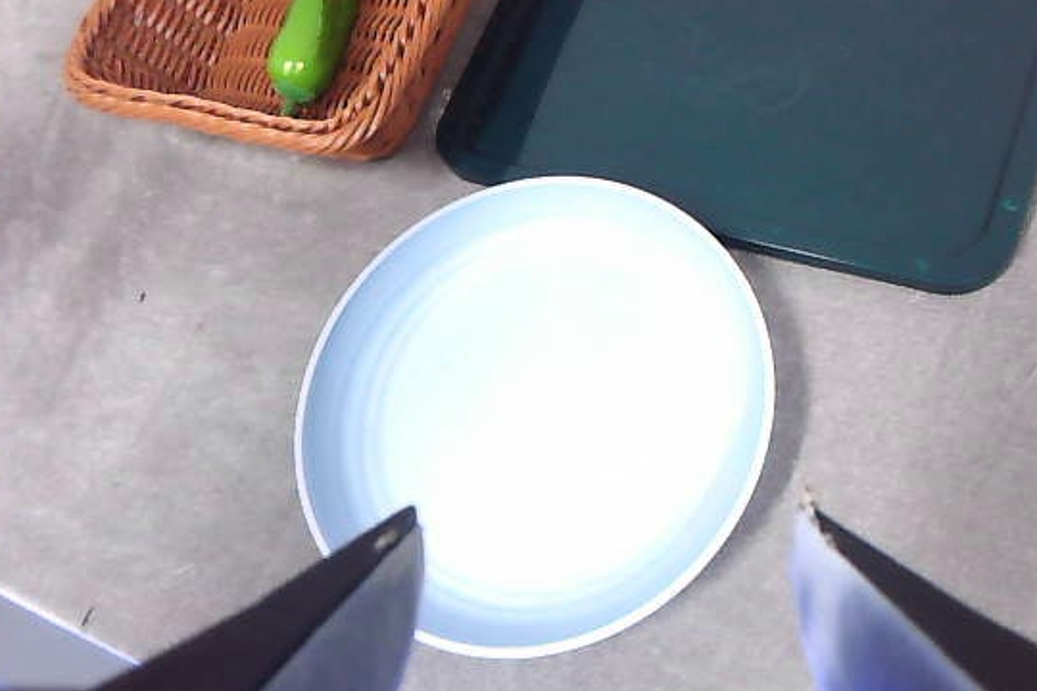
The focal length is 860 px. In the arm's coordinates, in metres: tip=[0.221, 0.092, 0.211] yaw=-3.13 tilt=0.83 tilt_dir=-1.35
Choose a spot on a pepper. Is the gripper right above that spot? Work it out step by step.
Pepper: at (310, 47)
Going straight down, the gripper lands at: (729, 667)
Offset right in the picture ≈ -0.186 m
Offset up in the picture ≈ 0.287 m
Picture right, in the arm's axes = (cos(yaw), sin(yaw)) = (cos(-3.13), sin(-3.13)) = (-1.000, -0.012)
Picture up, in the arm's axes = (-sin(yaw), cos(yaw)) = (0.012, -1.000)
Move = offset right * picture right + offset up * picture up = -0.186 * (-1.000, -0.012) + 0.287 * (0.012, -1.000) = (0.189, -0.285) m
Goal = tip + move = (0.221, 0.092) + (0.189, -0.285) = (0.410, -0.193) m
Length of the move = sqrt(0.189^2 + (-0.285)^2) = 0.342 m
Lined up (within 0.02 m)? 0.342 >= 0.02, so no
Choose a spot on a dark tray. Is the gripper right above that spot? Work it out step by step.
Dark tray: at (844, 100)
Going straight down, the gripper lands at: (729, 667)
Offset right in the picture ≈ 0.064 m
Offset up in the picture ≈ 0.233 m
Picture right, in the arm's axes = (cos(yaw), sin(yaw)) = (cos(-3.13), sin(-3.13)) = (-1.000, -0.012)
Picture up, in the arm's axes = (-sin(yaw), cos(yaw)) = (0.012, -1.000)
Move = offset right * picture right + offset up * picture up = 0.064 * (-1.000, -0.012) + 0.233 * (0.012, -1.000) = (-0.061, -0.234) m
Goal = tip + move = (0.221, 0.092) + (-0.061, -0.234) = (0.160, -0.142) m
Length of the move = sqrt((-0.061)^2 + (-0.234)^2) = 0.242 m
Lined up (within 0.02 m)? 0.242 >= 0.02, so no
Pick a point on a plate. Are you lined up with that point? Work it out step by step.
Plate: at (540, 373)
Going straight down, the gripper lands at: (729, 667)
Offset right in the picture ≈ -0.075 m
Offset up in the picture ≈ 0.121 m
Picture right, in the arm's axes = (cos(yaw), sin(yaw)) = (cos(-3.13), sin(-3.13)) = (-1.000, -0.012)
Picture up, in the arm's axes = (-sin(yaw), cos(yaw)) = (0.012, -1.000)
Move = offset right * picture right + offset up * picture up = -0.075 * (-1.000, -0.012) + 0.121 * (0.012, -1.000) = (0.076, -0.120) m
Goal = tip + move = (0.221, 0.092) + (0.076, -0.120) = (0.297, -0.028) m
Length of the move = sqrt(0.076^2 + (-0.120)^2) = 0.142 m
Lined up (within 0.02 m)? 0.142 >= 0.02, so no
